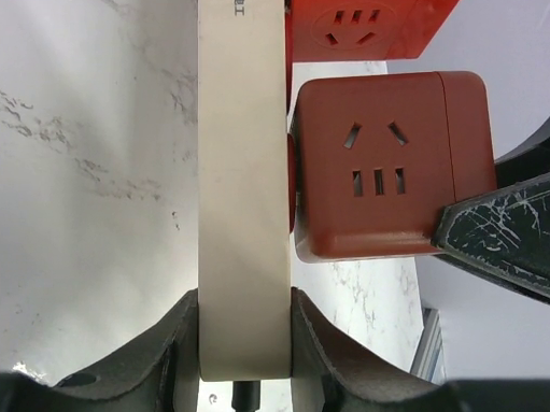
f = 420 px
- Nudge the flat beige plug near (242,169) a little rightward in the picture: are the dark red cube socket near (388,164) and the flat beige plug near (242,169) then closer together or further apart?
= closer together
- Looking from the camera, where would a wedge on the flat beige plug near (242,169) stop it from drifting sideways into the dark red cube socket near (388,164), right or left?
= right
